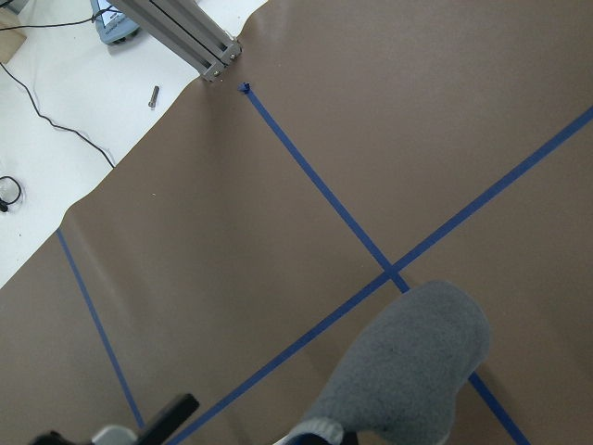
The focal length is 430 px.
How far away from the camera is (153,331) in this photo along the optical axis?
604 millimetres

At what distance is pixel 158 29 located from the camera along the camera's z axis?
511 millimetres

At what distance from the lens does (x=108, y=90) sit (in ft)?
2.893

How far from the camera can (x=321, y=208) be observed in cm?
52.5

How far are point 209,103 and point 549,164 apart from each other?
0.444 m

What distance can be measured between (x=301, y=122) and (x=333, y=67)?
0.081 m

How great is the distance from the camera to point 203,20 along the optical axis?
53.9 cm

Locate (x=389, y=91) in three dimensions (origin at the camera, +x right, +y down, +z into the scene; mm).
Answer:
(110, -155, 511)

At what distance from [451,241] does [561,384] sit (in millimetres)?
163

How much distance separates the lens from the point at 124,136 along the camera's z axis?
33.02 inches

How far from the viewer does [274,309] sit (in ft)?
1.738

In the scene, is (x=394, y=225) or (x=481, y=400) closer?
(x=481, y=400)

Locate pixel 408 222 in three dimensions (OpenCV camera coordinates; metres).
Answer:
(0.123, 0.001, 0.477)

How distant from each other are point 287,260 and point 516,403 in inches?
11.16

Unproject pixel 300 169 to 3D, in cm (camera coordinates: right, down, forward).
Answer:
(0.4, -6.6, 54.6)

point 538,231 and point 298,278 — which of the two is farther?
point 298,278

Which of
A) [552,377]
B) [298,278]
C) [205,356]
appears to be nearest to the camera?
[552,377]

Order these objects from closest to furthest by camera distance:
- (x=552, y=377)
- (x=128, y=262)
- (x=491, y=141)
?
(x=552, y=377) < (x=491, y=141) < (x=128, y=262)

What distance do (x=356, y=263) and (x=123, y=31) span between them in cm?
69.6

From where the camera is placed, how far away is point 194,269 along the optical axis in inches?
23.29

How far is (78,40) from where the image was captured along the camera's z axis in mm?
955

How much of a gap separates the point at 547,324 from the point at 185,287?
0.434m

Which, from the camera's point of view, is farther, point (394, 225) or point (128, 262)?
point (128, 262)
